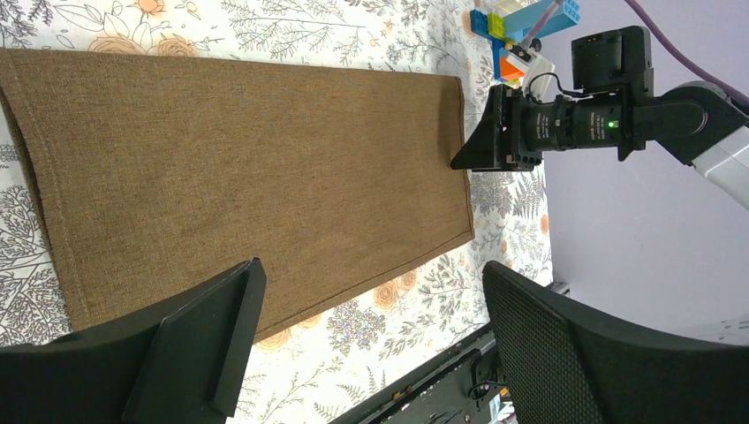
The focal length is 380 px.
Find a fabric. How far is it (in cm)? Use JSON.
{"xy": [240, 161], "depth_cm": 32.3}
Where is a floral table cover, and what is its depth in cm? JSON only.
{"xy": [331, 359], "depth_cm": 38.5}
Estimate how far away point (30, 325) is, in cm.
22.8
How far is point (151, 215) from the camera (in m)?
0.275
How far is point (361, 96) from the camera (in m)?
0.423
